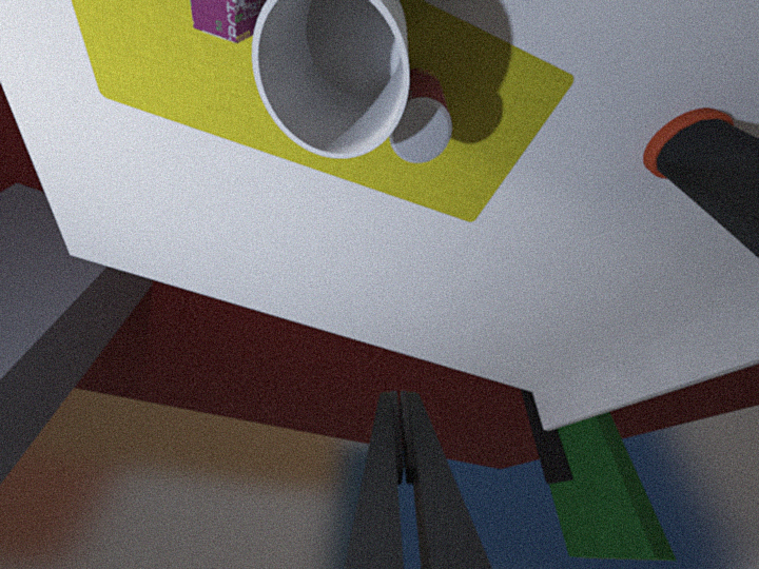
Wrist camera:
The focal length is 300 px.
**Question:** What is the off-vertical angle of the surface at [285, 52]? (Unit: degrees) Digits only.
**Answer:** 0

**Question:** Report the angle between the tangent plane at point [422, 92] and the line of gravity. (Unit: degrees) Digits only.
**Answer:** 0

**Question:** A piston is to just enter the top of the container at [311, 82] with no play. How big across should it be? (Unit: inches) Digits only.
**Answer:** 4.5

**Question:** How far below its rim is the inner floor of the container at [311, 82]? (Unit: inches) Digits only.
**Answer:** 6.8

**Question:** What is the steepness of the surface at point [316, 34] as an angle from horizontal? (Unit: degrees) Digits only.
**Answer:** 0

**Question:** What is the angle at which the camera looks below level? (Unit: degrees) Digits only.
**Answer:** 42

